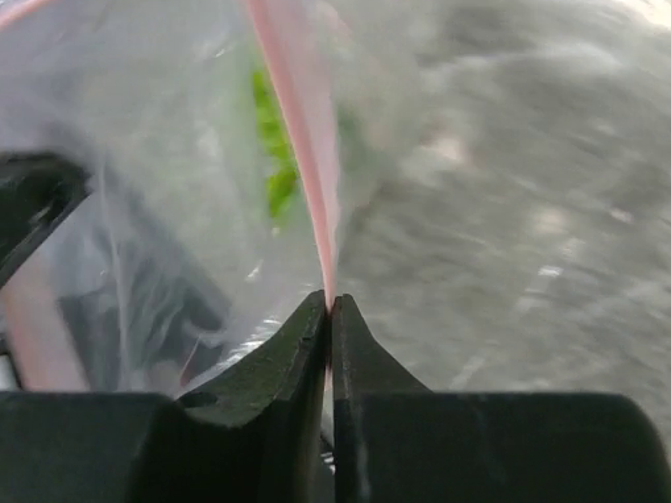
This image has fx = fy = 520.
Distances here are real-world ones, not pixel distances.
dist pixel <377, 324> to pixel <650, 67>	21.6 cm
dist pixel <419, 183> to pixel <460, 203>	2.9 cm
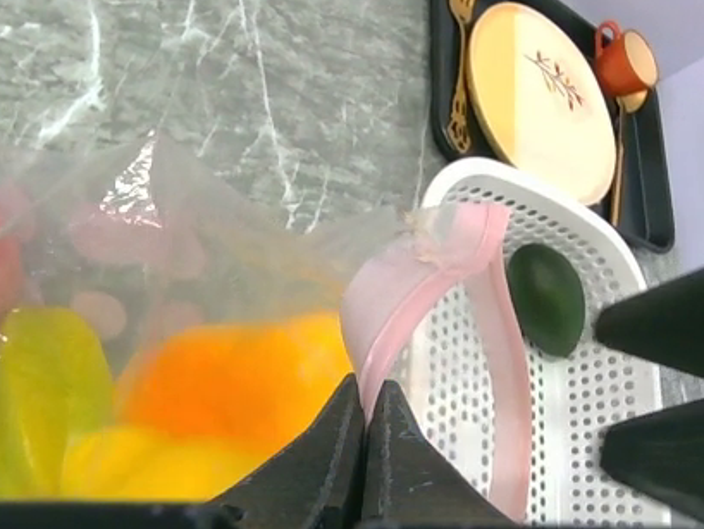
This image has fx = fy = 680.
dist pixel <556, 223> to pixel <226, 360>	31.7 cm
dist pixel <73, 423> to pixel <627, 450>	20.5 cm
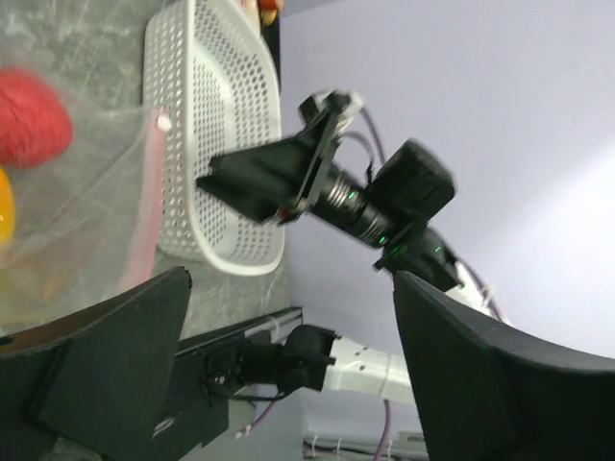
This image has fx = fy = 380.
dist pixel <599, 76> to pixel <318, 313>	72.4 cm
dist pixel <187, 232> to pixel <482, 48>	72.4 cm
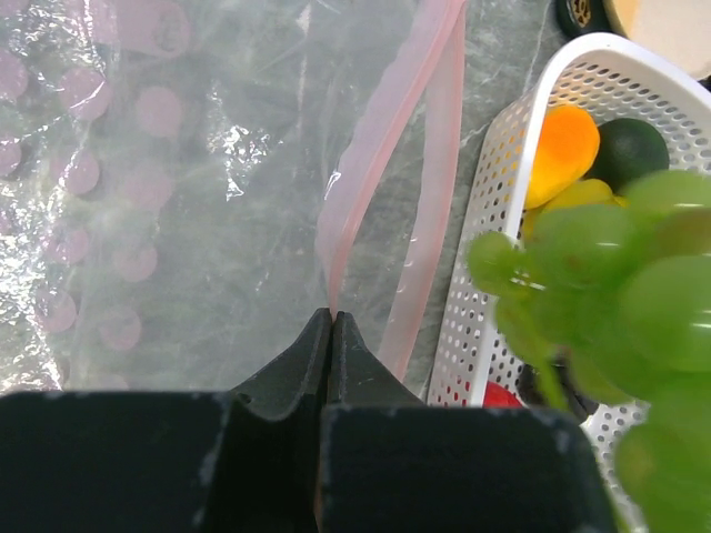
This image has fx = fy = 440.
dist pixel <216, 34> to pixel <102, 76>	7.4 cm
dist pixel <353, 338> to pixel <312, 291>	19.8 cm
